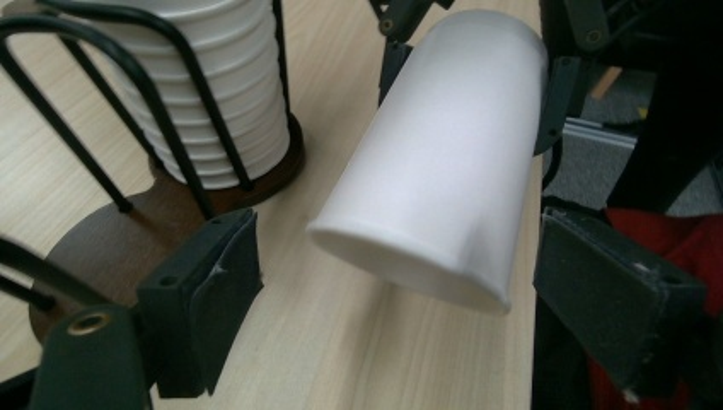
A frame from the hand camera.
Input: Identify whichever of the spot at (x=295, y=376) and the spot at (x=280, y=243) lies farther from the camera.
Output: Measured from the camera, the farther of the spot at (x=295, y=376) and the spot at (x=280, y=243) is the spot at (x=280, y=243).
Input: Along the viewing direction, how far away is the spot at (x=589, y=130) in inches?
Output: The depth of the spot at (x=589, y=130) is 50 in.
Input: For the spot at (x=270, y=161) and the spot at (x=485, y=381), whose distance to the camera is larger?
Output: For the spot at (x=270, y=161) versus the spot at (x=485, y=381), the deeper object is the spot at (x=270, y=161).
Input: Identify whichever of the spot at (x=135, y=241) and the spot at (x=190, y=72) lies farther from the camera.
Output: Of the spot at (x=135, y=241) and the spot at (x=190, y=72), the camera is farther from the spot at (x=135, y=241).
